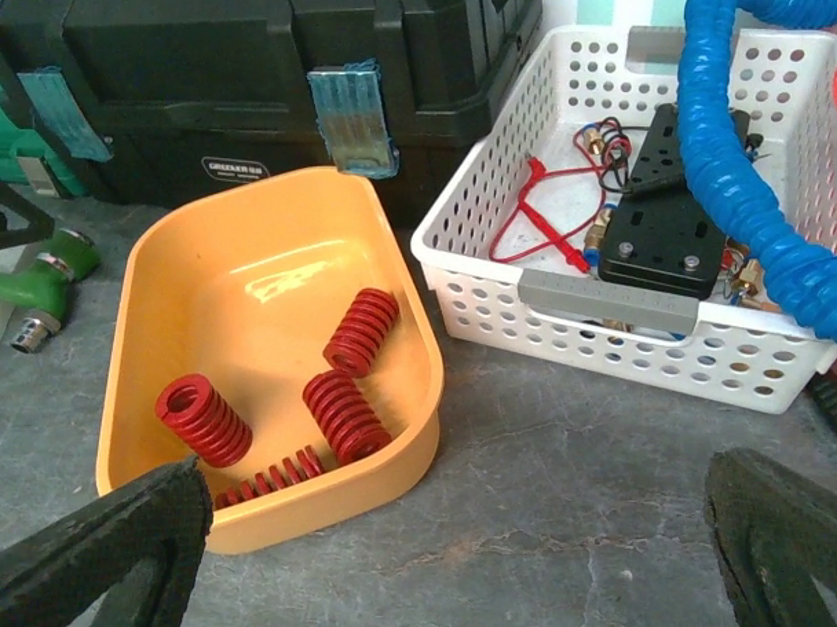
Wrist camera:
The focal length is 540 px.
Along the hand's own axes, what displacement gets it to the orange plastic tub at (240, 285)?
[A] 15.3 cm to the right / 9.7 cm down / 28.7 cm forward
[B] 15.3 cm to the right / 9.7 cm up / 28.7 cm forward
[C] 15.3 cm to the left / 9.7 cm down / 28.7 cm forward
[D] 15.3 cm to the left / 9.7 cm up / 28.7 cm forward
C
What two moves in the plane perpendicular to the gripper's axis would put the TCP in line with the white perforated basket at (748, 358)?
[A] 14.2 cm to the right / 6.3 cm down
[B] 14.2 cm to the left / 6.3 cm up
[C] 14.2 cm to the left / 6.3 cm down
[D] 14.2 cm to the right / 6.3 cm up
A
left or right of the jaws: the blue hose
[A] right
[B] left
A
